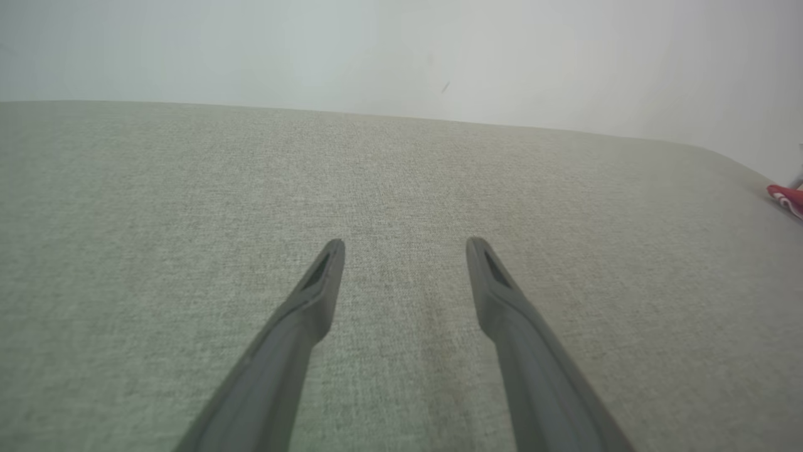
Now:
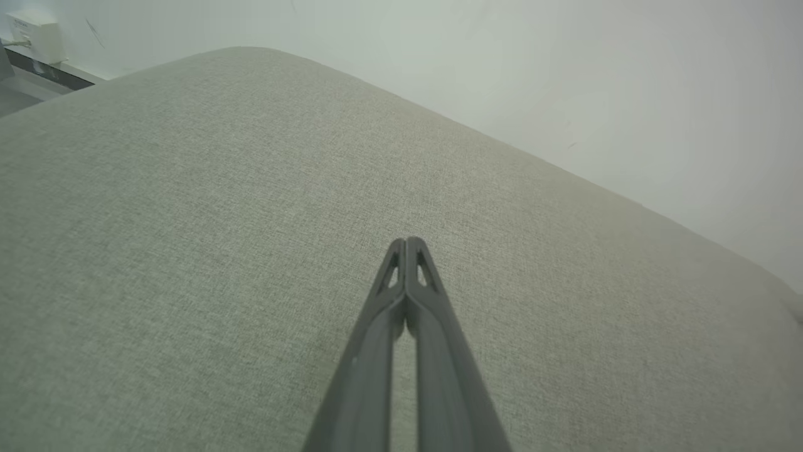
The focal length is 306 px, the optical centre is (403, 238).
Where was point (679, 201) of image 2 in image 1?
[580, 112]
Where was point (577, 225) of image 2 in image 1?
[457, 216]
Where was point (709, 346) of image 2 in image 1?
[714, 339]
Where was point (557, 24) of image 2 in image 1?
out of view
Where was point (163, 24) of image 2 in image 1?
out of view
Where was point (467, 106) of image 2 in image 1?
[297, 84]
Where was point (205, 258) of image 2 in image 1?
out of view
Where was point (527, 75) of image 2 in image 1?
[351, 18]
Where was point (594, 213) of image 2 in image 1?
[481, 179]
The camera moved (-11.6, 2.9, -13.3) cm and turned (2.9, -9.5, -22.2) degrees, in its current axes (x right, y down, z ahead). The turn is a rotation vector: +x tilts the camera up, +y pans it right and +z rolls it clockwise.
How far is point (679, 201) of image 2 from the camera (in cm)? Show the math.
In image 1: (580, 112)
Lens distortion: too large to triangulate
Depth ~ 64.8 cm
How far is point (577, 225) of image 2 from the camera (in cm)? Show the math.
In image 1: (457, 216)
Lens distortion: small
With the camera's turn undone = (457, 216) rotated by (-2.9, 9.5, 22.2) degrees = (512, 264)
Parallax in x = 512 - 577 = -65 px
Pixels from centre = 512 - 403 = 109 px
Depth = (focal length * move right - pixels from centre * move ahead) / parallax = (306 * (-11.6) - 109 * (-13.3)) / (-65) = (-3549.6 - (-1449.7)) / (-65) = -2099.9 / (-65) = 32.3 cm
